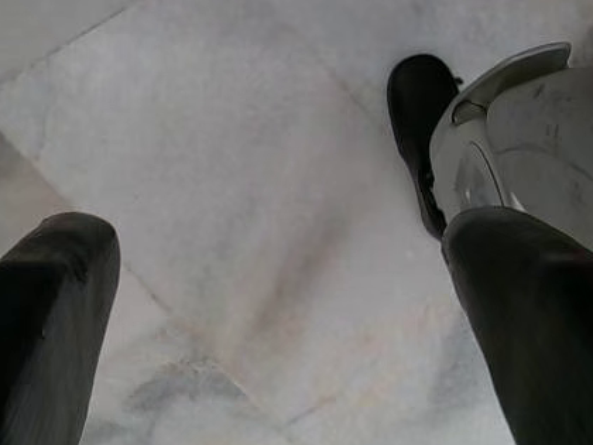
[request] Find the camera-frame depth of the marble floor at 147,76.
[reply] 59.0 cm
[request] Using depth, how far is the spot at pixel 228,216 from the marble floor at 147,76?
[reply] 17.2 cm
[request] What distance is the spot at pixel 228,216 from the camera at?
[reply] 62.4 cm
